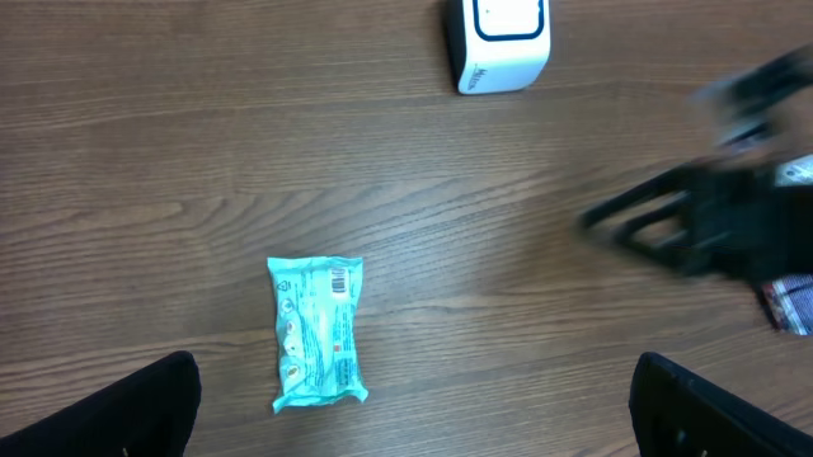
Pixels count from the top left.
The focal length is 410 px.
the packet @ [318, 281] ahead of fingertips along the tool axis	9 inches.
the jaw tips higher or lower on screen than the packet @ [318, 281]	Lower.
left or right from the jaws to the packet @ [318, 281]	Left.
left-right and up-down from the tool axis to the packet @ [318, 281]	3 inches left / 5 inches down.
